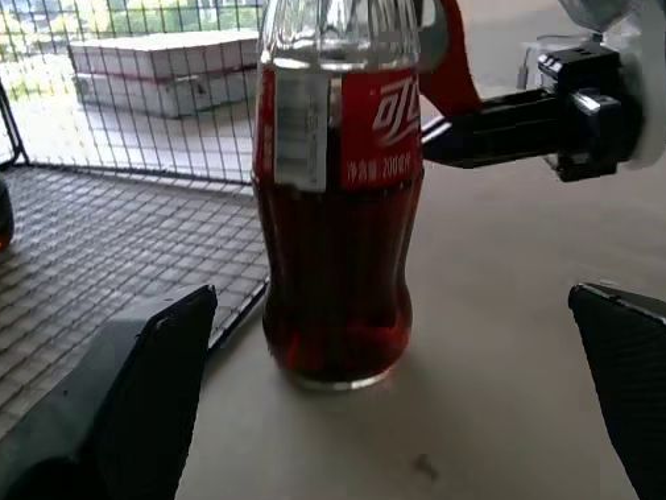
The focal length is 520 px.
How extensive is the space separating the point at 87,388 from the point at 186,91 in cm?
50.3

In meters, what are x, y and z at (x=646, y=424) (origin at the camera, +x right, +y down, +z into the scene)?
(0.046, 0.026, 0.073)

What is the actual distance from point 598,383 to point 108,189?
0.312 meters

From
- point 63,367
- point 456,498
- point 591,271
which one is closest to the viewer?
point 456,498

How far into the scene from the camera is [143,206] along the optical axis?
306mm

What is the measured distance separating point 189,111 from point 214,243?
0.959ft

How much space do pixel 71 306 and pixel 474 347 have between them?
16.6cm

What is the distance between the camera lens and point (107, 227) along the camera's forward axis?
28.2 centimetres

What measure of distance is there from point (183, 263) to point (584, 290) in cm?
19.4

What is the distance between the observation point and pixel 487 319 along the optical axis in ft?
0.707

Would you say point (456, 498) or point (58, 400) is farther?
point (456, 498)

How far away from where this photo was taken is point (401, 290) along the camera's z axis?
0.188 meters

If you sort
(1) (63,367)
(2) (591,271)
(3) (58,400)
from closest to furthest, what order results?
(3) (58,400) < (1) (63,367) < (2) (591,271)

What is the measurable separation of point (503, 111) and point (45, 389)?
0.685 ft

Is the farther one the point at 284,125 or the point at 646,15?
the point at 646,15

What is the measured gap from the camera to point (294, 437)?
163 mm

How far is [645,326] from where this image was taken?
76 mm

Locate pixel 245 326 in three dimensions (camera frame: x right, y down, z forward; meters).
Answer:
(-0.035, 0.031, 0.210)

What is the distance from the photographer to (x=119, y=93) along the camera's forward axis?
54.9cm

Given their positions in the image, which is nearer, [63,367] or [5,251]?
[63,367]

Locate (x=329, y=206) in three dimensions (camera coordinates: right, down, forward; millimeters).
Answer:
(-1, -13, 159)

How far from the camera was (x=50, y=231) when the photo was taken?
0.279 meters

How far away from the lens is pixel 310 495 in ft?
0.470
